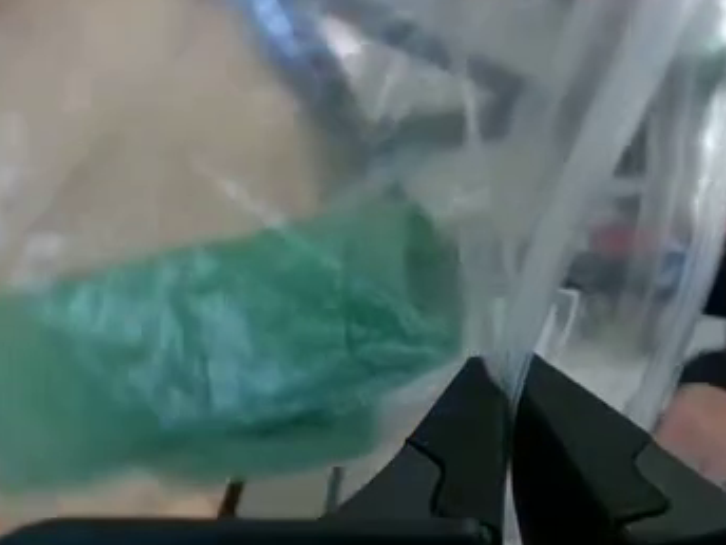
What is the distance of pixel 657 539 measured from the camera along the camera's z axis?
5.0 centimetres

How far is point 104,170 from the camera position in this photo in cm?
38.1

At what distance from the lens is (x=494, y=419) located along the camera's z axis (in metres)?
0.077

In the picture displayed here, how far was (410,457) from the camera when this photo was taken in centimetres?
7.0

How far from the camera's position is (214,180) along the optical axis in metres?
0.384

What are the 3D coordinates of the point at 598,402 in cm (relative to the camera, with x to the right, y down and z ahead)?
(2.9, 1.6, 8.1)

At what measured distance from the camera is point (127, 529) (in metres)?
0.037

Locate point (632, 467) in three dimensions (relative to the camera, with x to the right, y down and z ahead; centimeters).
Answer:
(2.6, 1.9, 6.4)

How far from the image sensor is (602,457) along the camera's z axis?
67mm

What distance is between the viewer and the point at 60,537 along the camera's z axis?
3.7cm

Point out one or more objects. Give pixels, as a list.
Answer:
- green rolled bandage [186, 351]
